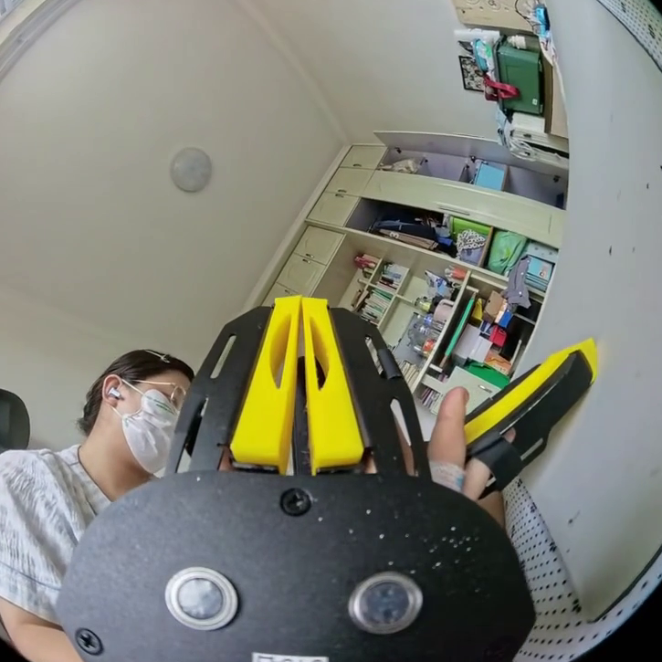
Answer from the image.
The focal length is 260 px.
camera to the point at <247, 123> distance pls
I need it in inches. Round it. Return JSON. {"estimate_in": 82}
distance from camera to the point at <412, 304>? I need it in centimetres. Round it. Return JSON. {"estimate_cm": 301}
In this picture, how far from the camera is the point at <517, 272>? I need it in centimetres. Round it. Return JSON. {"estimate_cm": 154}
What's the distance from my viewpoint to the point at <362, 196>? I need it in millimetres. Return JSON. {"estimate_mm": 2950}
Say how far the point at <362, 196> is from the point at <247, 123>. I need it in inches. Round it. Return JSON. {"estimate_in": 64}
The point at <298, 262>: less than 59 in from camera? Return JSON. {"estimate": false}
